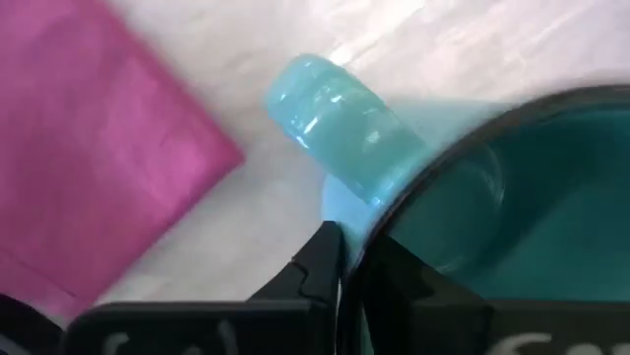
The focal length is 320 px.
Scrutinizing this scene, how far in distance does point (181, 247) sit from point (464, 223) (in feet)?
0.521

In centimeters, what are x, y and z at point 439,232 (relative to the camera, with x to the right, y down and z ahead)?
(5.9, 2.5, 15.5)

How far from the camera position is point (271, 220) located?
0.199m

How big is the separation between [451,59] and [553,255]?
0.394ft

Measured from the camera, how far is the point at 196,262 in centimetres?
19.8

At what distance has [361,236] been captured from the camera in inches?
3.69

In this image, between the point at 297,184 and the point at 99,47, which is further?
the point at 297,184

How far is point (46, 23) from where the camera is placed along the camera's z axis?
0.130m

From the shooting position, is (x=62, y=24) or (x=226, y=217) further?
(x=226, y=217)

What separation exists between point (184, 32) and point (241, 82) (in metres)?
0.035

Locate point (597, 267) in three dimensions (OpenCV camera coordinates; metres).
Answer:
(0.106, 0.033, 0.120)

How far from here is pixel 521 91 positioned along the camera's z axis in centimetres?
20.8

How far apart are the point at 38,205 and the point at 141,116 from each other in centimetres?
6.7

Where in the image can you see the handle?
(340, 133)

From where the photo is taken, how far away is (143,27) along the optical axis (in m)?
0.147

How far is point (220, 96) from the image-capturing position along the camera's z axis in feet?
0.545

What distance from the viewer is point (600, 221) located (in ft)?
0.392
